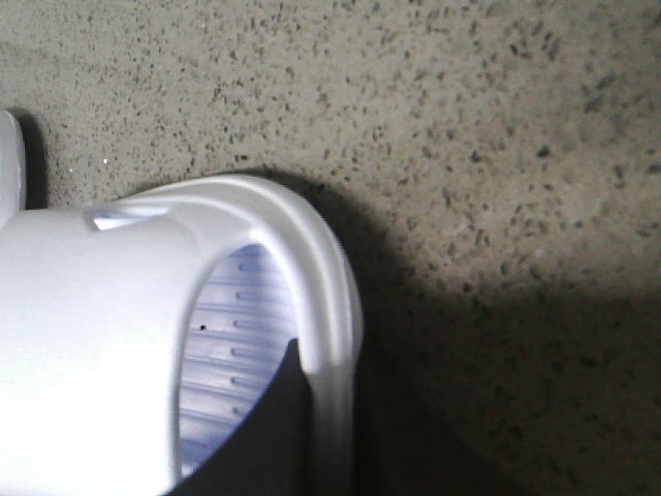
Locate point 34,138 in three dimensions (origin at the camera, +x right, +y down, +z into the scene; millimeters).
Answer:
(-155, -51, 264)

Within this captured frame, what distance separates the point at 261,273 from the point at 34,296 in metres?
0.07

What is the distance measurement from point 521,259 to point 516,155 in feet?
0.07

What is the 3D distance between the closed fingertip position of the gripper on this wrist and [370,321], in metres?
0.02

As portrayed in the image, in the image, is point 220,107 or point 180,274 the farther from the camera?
point 220,107

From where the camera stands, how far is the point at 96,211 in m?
0.17

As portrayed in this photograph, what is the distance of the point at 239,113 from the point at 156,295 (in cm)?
6.4

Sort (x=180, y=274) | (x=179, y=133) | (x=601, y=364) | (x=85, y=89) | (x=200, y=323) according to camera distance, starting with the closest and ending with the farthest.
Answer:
(x=601, y=364), (x=180, y=274), (x=200, y=323), (x=179, y=133), (x=85, y=89)

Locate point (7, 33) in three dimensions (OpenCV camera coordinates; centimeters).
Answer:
(-18.1, -11.3, 28.2)

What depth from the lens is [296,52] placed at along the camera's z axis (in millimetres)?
143

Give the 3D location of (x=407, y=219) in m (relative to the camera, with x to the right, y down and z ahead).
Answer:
(0.018, -0.004, 0.122)

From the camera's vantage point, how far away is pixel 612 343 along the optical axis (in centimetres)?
9.4

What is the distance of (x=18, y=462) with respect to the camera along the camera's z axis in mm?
142

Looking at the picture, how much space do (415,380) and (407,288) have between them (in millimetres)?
22

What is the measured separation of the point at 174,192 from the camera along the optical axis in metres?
0.16

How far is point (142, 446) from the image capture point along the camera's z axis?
0.12m

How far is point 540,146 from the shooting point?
101 mm

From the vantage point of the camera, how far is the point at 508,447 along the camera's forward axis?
0.352 feet

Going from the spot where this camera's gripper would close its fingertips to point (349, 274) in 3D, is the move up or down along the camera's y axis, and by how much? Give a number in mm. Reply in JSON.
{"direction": "up", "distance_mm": 24}

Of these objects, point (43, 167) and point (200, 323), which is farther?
point (43, 167)

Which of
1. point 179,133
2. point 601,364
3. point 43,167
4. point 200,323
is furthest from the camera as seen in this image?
point 43,167

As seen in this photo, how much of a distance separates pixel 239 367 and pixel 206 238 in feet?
0.14

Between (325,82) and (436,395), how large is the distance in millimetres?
85

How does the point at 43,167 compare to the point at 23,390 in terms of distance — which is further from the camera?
the point at 43,167

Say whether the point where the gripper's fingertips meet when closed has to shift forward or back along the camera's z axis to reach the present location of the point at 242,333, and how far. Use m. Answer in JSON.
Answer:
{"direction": "forward", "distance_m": 0.031}

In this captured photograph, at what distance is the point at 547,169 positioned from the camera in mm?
101

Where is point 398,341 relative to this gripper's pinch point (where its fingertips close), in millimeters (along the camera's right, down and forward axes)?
(15, -6, 7)
